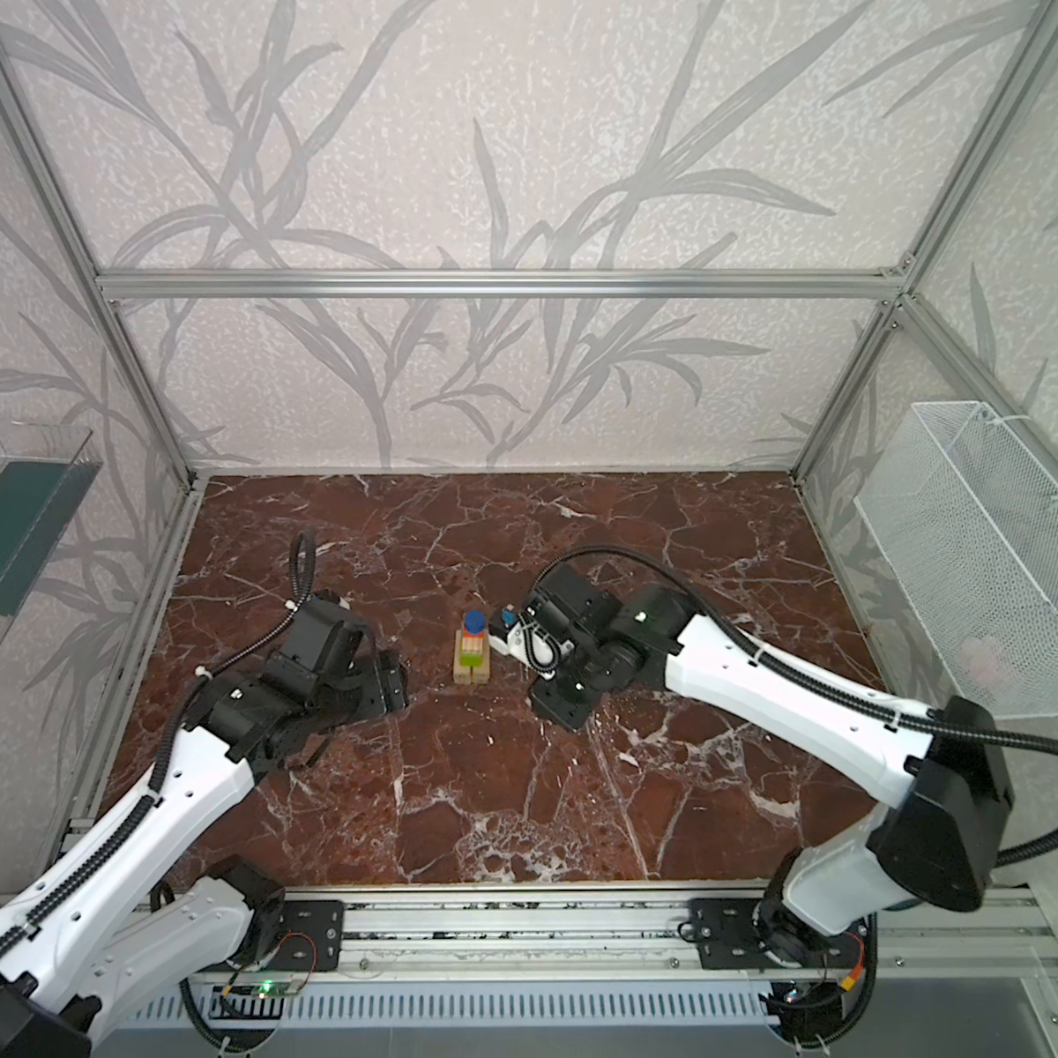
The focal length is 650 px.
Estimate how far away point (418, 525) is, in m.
1.162
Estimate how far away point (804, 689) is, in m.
0.479
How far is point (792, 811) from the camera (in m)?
0.848
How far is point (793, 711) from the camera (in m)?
0.481
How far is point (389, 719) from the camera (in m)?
0.926
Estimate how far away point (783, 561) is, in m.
1.115
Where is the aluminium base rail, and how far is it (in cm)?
(560, 936), 76.5 cm
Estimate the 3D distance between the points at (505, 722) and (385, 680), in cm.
28.7
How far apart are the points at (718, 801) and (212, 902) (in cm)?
62.3
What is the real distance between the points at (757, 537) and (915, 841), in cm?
76.4
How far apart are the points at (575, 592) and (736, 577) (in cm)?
58.9
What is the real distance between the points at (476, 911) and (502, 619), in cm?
36.5
